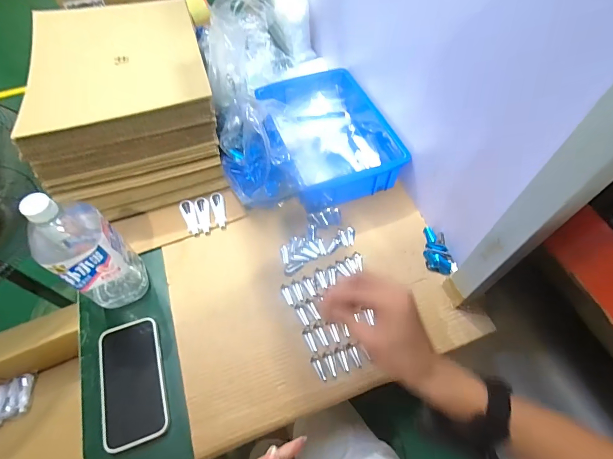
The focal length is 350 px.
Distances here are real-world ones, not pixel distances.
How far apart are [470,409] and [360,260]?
0.31 metres

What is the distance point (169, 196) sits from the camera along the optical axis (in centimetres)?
67.7

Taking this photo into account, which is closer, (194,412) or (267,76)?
(194,412)

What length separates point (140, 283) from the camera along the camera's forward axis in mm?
569

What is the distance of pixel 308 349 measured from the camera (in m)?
0.52

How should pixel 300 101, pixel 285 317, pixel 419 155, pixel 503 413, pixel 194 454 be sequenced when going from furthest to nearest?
pixel 300 101
pixel 419 155
pixel 285 317
pixel 194 454
pixel 503 413

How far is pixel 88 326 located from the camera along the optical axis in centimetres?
55.8

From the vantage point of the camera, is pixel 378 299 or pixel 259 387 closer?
pixel 378 299

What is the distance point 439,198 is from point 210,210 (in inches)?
16.38

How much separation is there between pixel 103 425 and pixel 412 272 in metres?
0.51

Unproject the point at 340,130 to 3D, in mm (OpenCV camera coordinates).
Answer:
(75, -221, 766)

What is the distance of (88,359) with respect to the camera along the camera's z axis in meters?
0.53

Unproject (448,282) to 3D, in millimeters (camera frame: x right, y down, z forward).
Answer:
(231, 86, 559)

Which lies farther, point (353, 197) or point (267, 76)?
point (267, 76)

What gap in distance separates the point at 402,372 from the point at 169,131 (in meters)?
0.52

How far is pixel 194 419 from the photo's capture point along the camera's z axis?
482mm

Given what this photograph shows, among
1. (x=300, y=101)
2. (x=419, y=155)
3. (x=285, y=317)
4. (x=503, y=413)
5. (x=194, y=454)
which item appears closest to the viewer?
(x=503, y=413)

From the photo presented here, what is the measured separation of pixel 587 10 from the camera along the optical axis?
368 millimetres

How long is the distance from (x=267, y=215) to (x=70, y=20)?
55.6cm

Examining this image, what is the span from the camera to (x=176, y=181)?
0.66 m

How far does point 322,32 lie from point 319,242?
0.54 metres

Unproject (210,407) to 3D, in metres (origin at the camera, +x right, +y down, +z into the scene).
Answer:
(-0.137, 0.254, 0.492)

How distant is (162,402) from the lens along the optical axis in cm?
47.9
